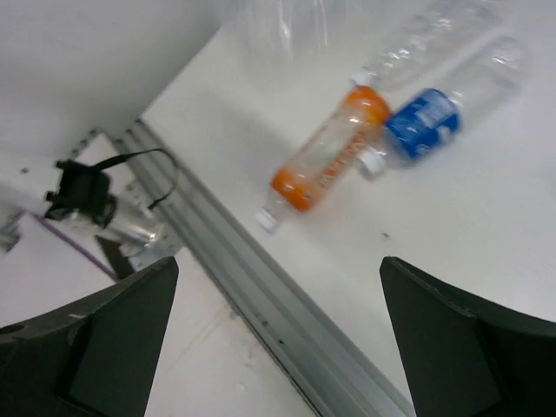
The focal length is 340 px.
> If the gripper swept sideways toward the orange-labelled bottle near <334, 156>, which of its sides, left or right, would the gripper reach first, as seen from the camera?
Left.
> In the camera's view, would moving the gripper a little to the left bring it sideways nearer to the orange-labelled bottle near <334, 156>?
No.
